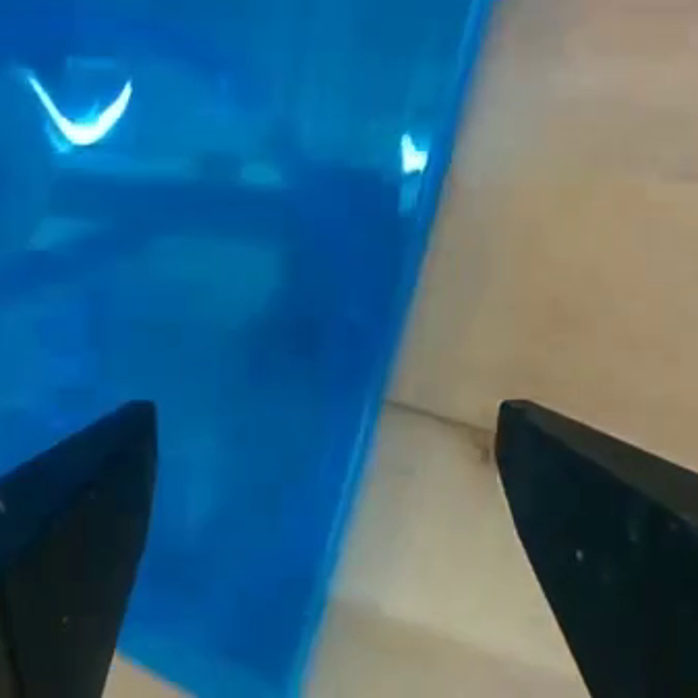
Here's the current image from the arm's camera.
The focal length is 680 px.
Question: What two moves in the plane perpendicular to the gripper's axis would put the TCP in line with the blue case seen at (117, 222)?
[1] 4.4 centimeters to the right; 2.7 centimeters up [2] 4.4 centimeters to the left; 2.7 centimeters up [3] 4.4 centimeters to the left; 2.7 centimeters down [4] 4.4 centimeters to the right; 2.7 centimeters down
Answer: [2] 4.4 centimeters to the left; 2.7 centimeters up

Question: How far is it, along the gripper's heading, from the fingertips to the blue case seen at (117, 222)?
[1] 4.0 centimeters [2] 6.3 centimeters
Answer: [1] 4.0 centimeters

